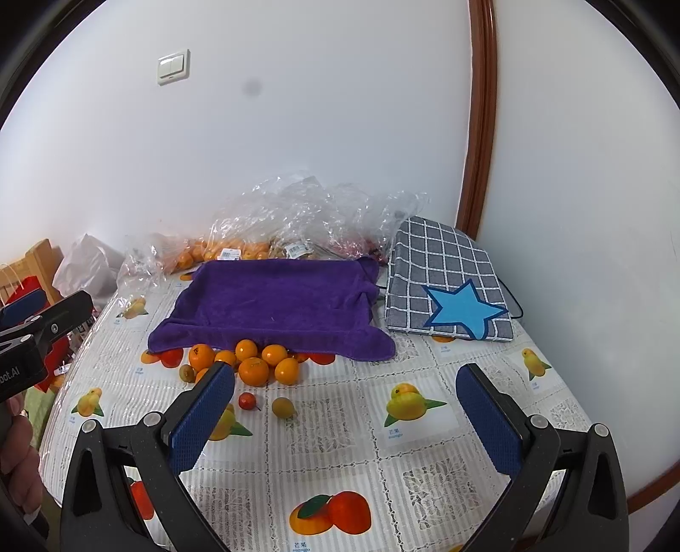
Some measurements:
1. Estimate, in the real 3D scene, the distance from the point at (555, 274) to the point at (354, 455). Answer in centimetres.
Approximately 51.4 centimetres.
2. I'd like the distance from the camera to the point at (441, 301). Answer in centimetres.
Approximately 45.4 centimetres.
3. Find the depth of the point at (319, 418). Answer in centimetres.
Approximately 28.9 centimetres.
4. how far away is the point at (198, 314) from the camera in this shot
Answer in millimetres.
Approximately 417 millimetres.
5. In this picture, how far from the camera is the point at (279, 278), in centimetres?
Approximately 52.2 centimetres.
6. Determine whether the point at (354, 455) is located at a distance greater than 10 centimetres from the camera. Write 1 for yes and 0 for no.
1
